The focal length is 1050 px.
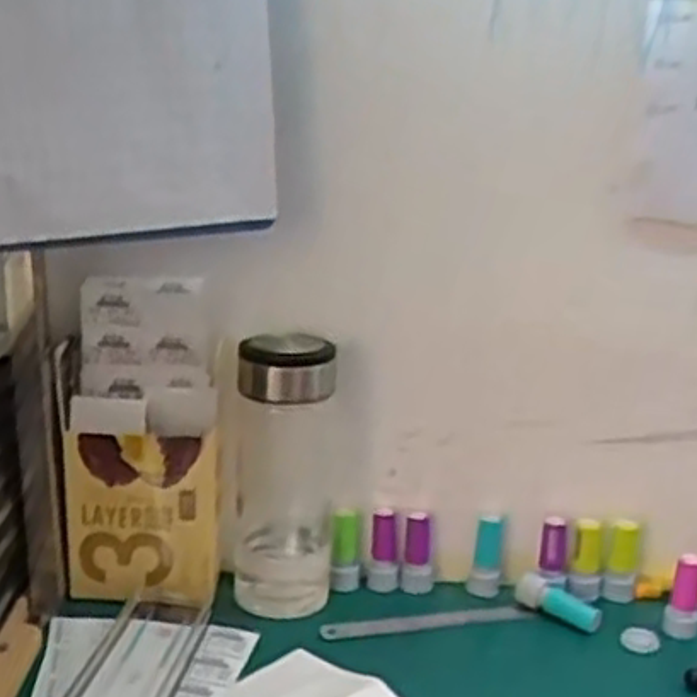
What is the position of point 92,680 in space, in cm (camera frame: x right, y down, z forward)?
(-16.1, 20.9, 64.9)

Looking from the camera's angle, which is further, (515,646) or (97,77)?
(515,646)

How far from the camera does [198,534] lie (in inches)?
29.27

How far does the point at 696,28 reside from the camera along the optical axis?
0.710 meters

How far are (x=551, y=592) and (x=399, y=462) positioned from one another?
0.470 feet

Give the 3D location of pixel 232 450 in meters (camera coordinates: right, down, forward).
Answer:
(-0.084, 0.074, 0.755)

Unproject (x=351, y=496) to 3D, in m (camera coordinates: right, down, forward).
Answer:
(0.002, 0.111, 0.788)

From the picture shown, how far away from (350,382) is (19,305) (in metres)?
0.238

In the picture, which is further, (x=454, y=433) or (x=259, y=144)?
(x=454, y=433)

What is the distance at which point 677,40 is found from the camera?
701 millimetres

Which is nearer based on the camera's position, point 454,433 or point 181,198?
point 181,198

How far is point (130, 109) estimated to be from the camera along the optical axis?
644mm

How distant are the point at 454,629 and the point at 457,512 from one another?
0.296 feet

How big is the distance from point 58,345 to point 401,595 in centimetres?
31.4

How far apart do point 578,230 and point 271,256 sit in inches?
8.26

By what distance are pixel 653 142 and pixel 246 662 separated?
1.469 feet

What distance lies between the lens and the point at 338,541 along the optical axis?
789 millimetres

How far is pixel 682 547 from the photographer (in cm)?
80.2

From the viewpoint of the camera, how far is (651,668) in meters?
0.714

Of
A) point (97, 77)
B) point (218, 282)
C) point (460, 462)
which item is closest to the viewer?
point (97, 77)

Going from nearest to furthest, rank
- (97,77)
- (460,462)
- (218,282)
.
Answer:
(97,77), (218,282), (460,462)

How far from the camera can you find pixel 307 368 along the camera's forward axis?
2.275ft

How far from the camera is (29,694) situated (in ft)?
2.158
